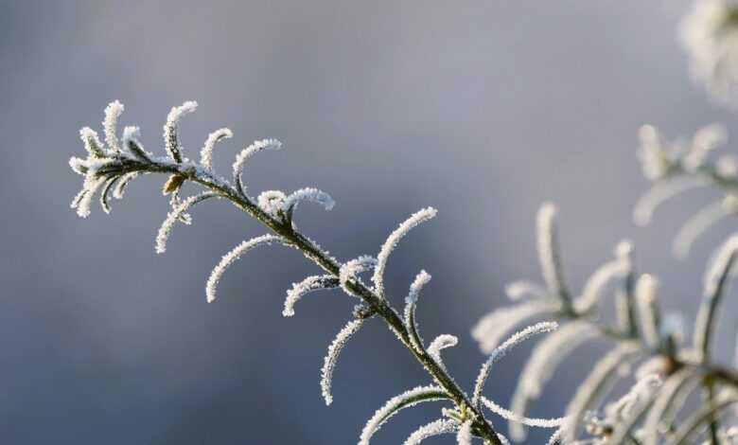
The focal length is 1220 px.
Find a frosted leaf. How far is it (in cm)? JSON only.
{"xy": [714, 292], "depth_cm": 23.0}
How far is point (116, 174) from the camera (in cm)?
32.8
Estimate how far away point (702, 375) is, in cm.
22.6
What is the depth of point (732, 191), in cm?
23.7
